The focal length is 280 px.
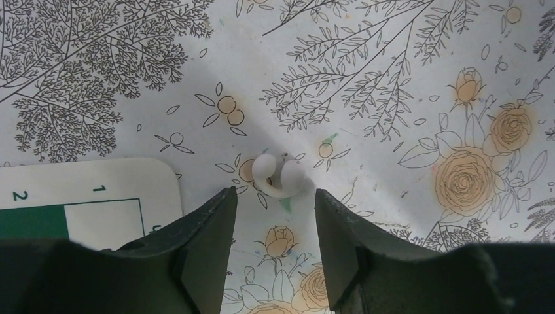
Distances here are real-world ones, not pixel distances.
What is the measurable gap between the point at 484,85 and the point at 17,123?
0.823ft

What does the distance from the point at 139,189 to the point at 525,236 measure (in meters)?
0.23

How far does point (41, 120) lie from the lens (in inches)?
5.44

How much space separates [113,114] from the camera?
0.464 feet

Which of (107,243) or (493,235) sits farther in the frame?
(493,235)

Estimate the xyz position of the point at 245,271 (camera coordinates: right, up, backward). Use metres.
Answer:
(-0.019, -0.064, -0.159)

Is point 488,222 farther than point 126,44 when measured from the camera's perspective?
Yes

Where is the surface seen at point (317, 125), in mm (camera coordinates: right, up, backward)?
(21, 19, -154)

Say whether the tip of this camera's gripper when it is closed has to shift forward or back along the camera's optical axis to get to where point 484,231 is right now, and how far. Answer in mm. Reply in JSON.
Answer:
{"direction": "forward", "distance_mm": 24}

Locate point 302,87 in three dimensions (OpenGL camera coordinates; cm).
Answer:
(1.2, 3.9, -15.0)

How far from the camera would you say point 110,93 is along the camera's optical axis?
5.52 inches

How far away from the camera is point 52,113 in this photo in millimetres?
138

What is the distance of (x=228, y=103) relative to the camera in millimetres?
147

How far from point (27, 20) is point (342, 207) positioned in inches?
6.66

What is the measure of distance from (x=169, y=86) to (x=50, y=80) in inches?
2.23

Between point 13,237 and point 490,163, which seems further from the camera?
point 490,163

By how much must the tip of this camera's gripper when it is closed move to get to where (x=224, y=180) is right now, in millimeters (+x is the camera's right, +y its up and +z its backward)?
(-27, 8, -3)

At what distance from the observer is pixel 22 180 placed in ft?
0.46

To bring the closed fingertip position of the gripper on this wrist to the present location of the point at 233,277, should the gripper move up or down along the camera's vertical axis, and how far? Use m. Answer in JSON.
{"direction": "down", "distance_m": 0.048}

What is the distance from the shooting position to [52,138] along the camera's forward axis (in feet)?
0.46

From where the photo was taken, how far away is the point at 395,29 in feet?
0.50

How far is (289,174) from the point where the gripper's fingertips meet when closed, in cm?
1.4

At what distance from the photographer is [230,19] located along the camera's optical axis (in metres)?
0.14

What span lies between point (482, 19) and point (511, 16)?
18 mm

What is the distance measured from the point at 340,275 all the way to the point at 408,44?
130 millimetres
